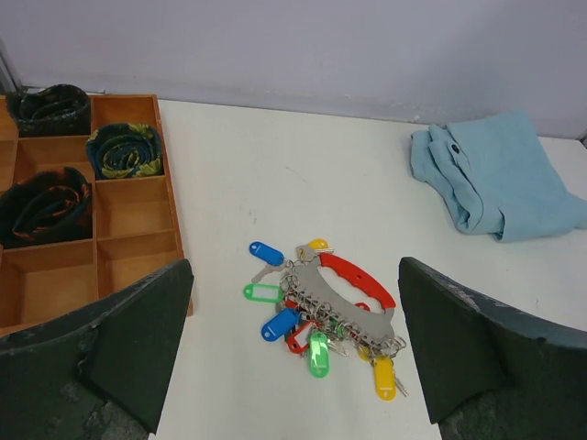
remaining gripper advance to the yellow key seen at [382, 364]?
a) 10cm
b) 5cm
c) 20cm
b)
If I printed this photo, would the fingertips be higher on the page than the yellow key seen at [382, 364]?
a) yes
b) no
a)
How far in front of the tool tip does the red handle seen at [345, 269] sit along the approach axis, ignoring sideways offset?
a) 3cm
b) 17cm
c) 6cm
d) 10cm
b)
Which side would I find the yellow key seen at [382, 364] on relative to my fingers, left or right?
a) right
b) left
a)
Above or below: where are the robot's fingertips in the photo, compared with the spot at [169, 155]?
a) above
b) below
b)
